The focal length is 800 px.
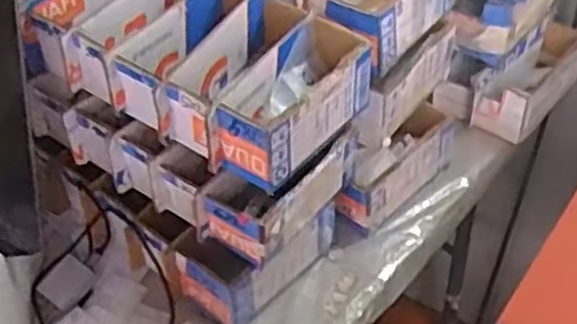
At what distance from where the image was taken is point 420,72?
859 mm

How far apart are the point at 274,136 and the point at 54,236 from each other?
0.37m

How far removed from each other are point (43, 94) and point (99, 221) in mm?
145

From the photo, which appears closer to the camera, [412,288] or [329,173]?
[329,173]

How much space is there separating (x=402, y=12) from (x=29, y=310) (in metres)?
0.47

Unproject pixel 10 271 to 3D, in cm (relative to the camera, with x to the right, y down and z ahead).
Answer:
(-26.3, 10.4, 77.1)

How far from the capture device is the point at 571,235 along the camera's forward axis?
69.7 cm

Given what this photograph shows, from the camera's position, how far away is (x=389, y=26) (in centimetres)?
78.6

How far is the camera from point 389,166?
84.0 cm

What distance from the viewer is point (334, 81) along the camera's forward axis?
701 millimetres

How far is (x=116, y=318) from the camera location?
2.643 ft

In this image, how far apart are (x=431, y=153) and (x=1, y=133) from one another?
0.44 m

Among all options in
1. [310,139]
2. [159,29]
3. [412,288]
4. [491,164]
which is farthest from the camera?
[412,288]

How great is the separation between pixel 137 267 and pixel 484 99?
1.463 feet

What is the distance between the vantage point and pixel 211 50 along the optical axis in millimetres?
749

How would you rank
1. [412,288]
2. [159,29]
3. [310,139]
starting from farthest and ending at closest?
[412,288]
[159,29]
[310,139]

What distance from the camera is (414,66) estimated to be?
33.28 inches

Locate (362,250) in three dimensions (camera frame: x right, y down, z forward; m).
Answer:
(0.079, 0.095, 0.853)

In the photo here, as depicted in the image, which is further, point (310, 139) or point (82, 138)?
point (82, 138)

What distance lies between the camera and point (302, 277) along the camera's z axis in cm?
82.8

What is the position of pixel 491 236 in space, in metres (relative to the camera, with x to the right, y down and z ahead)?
(0.316, 0.116, 1.234)

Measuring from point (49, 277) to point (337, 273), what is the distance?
0.29 meters

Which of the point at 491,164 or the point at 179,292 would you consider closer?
the point at 179,292
